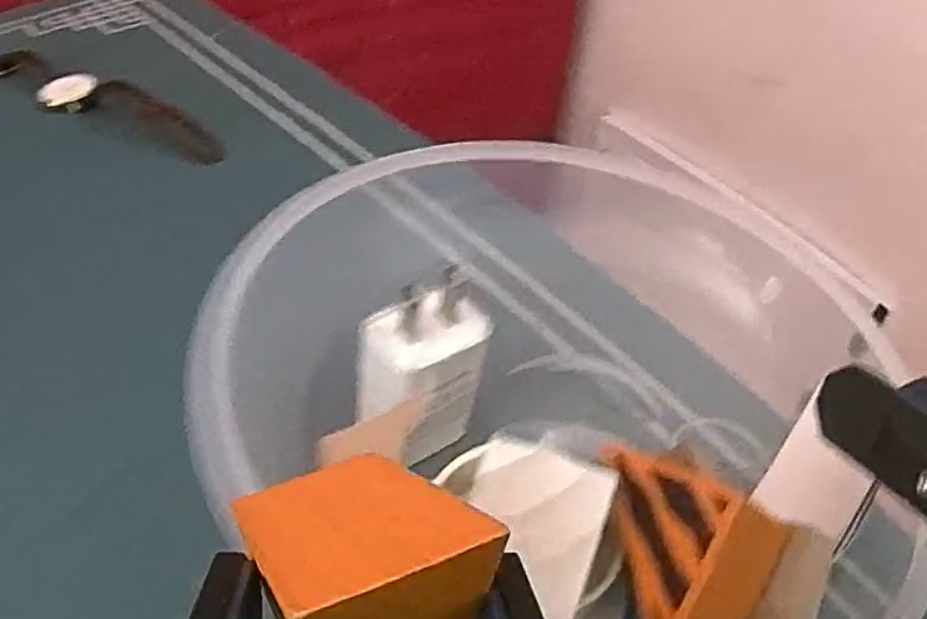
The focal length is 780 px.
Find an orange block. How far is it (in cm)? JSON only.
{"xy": [372, 564], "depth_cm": 10.2}
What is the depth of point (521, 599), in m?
0.10
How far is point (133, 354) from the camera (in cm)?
23.9
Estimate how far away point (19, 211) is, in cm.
28.9
